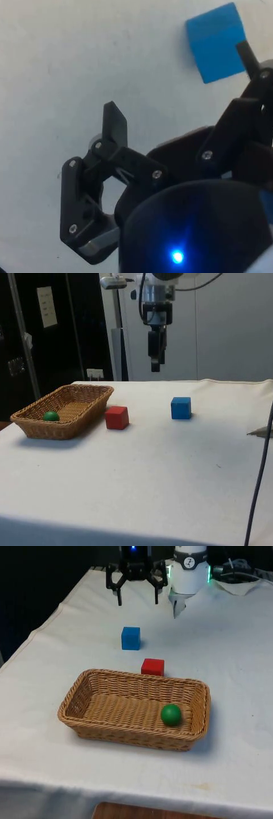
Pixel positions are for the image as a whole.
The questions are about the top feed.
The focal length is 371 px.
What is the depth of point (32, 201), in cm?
57.0
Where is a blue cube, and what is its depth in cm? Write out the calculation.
Position in the image: (215, 42)
Endpoints: (207, 11), (229, 75)
Apparent size = sqrt((229 - 207)**2 + (75 - 11)**2) = 68 px
Real size ~ 6.7 cm
Distance from the camera = focal length * real size / apparent size = 371 * 6.7 / 68 = 36.6 cm
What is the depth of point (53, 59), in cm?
41.2
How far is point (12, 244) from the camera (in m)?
0.649
